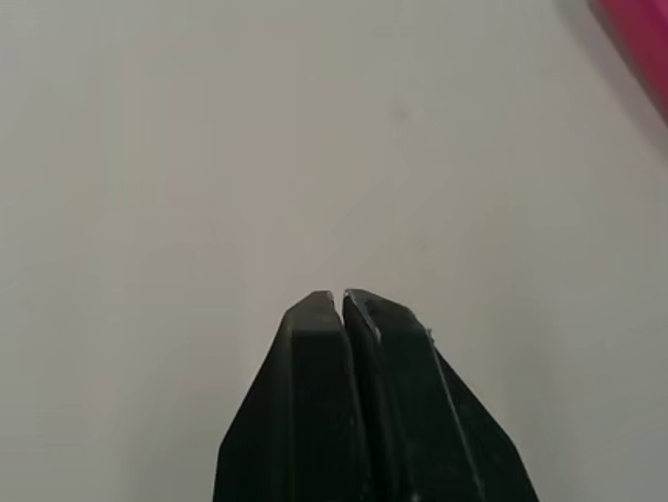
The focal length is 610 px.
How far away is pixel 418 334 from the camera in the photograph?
7.6cm

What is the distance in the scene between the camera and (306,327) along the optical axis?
7.7cm

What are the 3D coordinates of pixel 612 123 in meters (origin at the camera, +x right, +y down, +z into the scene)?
(0.083, -0.038, 0.186)

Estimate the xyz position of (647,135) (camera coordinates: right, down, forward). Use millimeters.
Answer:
(92, -34, 184)

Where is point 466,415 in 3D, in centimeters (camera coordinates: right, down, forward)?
(1.4, 1.8, 6.7)

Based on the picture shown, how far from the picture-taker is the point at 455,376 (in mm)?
72

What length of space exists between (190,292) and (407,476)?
11.0cm

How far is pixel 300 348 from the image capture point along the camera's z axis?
72 mm

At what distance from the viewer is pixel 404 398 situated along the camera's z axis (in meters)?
0.066

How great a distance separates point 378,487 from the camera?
0.199 feet

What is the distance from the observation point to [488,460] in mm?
63

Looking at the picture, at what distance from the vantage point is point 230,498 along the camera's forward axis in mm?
59

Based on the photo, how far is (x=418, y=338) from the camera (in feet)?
0.246

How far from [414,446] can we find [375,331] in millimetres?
17
